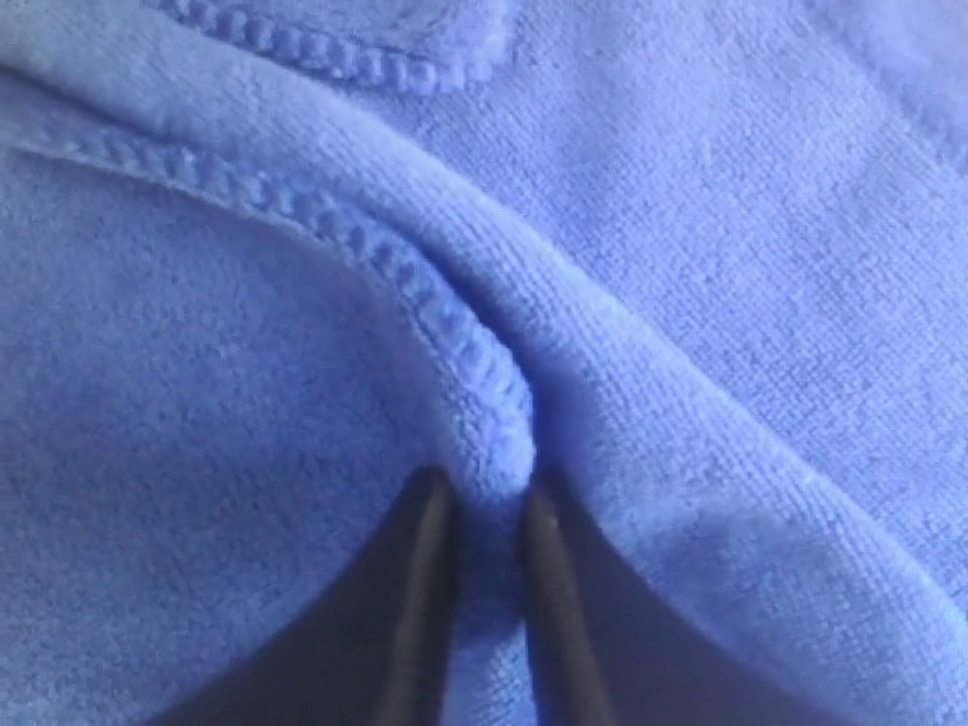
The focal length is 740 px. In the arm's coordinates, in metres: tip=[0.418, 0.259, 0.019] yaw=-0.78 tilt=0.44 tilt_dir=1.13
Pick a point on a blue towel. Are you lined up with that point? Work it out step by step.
Blue towel: at (640, 245)
Where the gripper would land: (491, 543)
Offset right in the image ≈ 0.023 m
Offset up in the image ≈ 0.048 m
Image right, in the arm's axes = (cos(yaw), sin(yaw)) = (cos(-0.78), sin(-0.78)) = (0.711, -0.703)
Image up, in the arm's axes = (-sin(yaw), cos(yaw)) = (0.703, 0.711)
Move = offset right × image right + offset up × image up = 0.023 × (0.711, -0.703) + 0.048 × (0.703, 0.711) = (0.050, 0.018) m
New position = tip + move = (0.418, 0.259) + (0.050, 0.018) = (0.468, 0.277) m
Length of the move = √(0.050² + 0.018²) = 0.053 m
Lined up (within 0.02 m)? 0.053 ≥ 0.02, so no
